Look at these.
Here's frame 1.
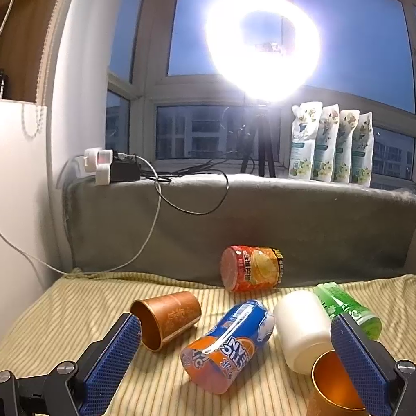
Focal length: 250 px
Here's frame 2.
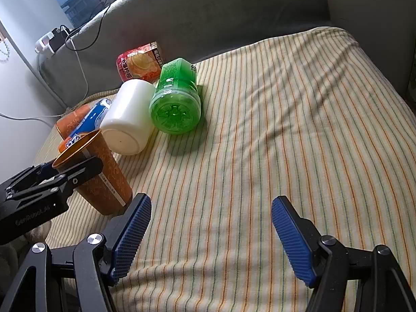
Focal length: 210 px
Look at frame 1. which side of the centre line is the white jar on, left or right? right
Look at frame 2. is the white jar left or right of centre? left
